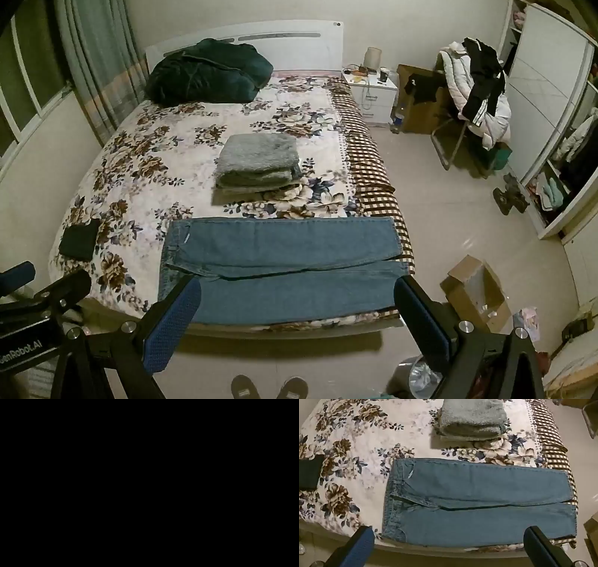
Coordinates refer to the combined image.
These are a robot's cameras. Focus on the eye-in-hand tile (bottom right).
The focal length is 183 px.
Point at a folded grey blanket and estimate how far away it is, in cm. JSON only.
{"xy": [473, 418], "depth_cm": 75.0}
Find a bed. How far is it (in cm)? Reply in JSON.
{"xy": [387, 414], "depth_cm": 99.5}
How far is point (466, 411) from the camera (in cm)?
77.7
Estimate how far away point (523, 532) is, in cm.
68.4
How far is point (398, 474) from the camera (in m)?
0.80
